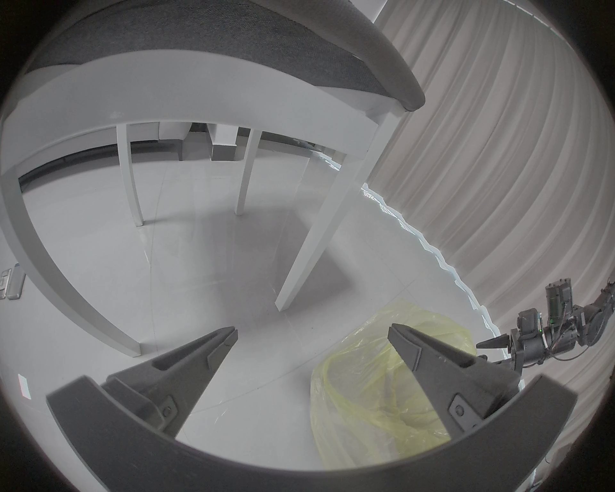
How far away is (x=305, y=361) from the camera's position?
0.31m

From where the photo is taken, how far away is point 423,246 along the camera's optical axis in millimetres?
1077

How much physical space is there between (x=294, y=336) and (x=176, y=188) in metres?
0.68

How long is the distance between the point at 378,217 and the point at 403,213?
348mm

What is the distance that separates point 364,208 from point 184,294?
3.584ft

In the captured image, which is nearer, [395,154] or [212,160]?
[212,160]

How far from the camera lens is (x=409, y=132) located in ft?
3.37

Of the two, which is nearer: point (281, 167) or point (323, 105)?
point (323, 105)

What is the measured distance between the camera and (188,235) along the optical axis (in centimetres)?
41.8

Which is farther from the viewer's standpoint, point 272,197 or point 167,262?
point 272,197

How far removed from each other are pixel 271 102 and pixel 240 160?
101.4cm

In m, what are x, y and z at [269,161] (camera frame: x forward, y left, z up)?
(1.065, 0.272, 0.602)

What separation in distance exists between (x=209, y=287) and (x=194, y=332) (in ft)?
0.36

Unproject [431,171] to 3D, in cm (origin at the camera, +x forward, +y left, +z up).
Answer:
(100.3, -92.5, 57.5)

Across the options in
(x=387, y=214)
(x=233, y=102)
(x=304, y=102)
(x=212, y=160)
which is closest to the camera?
(x=233, y=102)

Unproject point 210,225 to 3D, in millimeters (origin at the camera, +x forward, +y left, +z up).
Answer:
(475, 308, 68)

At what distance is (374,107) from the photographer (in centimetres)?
12.3

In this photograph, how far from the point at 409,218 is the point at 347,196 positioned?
123.7 cm

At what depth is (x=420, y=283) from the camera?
702 mm

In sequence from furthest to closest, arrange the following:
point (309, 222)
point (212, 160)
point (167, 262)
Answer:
1. point (212, 160)
2. point (309, 222)
3. point (167, 262)

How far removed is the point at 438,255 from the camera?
1.04m

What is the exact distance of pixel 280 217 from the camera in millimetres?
641

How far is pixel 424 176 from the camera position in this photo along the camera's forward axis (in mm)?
1047
